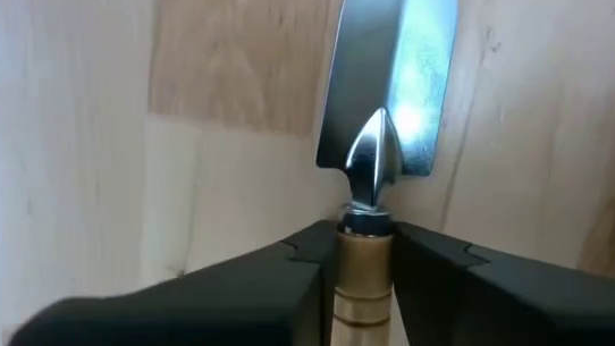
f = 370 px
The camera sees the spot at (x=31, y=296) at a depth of 11.8 centimetres.
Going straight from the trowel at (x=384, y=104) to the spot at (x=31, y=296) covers 12.0 centimetres.
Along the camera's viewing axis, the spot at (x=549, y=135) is 9.8 centimetres out.
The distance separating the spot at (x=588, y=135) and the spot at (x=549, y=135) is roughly 1.1 centimetres.
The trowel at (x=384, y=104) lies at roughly 9.2 centimetres from the camera.
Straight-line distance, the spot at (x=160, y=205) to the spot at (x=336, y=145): 5.4 centimetres.
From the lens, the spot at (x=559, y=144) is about 9.8 centimetres away.
